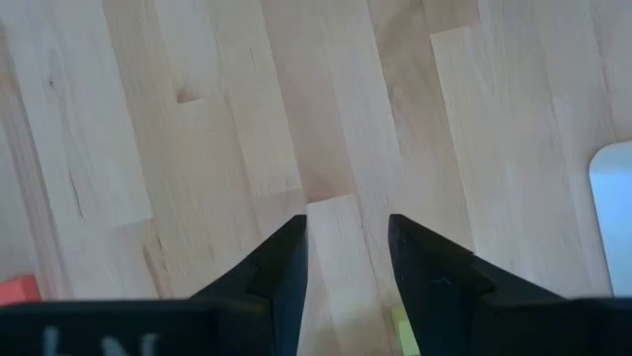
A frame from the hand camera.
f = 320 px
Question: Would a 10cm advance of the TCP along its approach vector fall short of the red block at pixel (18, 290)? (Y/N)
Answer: Y

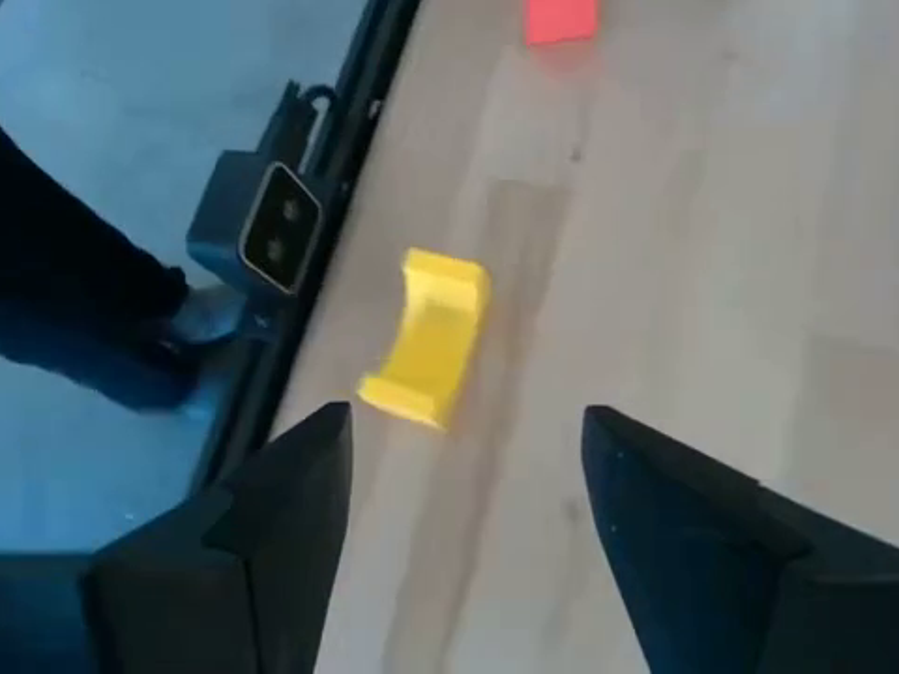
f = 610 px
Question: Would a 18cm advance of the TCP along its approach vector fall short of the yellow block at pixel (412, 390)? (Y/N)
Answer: N

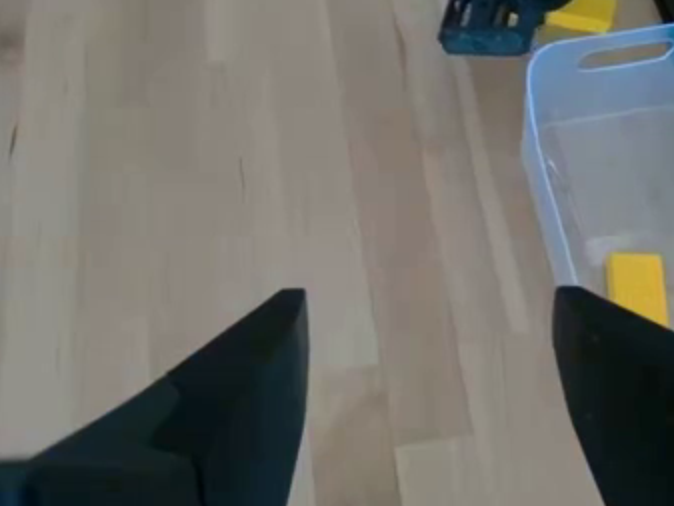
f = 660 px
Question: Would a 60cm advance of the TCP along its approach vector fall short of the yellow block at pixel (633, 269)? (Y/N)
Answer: N

